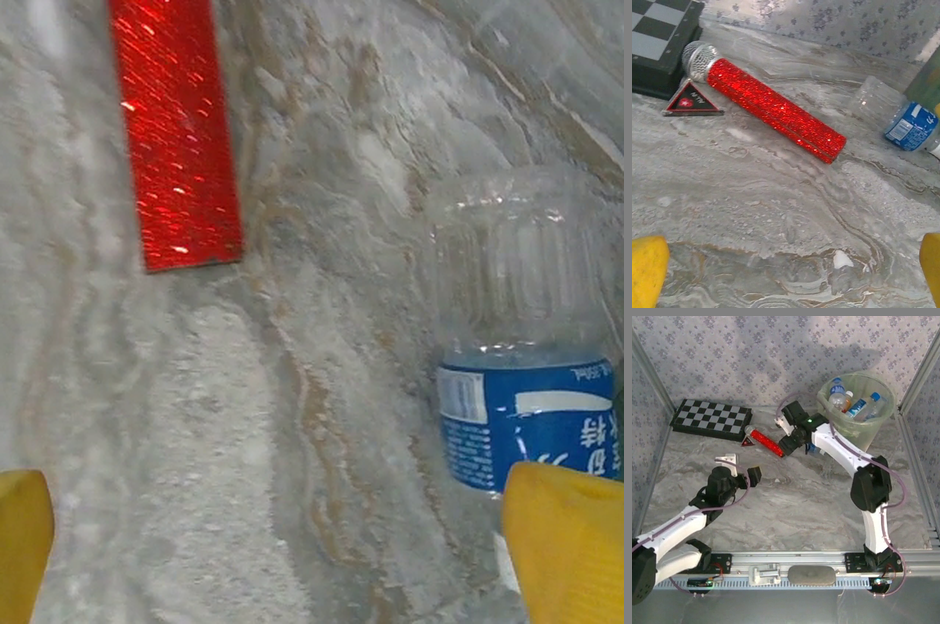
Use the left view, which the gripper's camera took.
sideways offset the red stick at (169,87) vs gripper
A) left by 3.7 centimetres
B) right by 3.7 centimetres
A
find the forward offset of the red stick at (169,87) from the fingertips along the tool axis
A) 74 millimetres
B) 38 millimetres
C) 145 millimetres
C
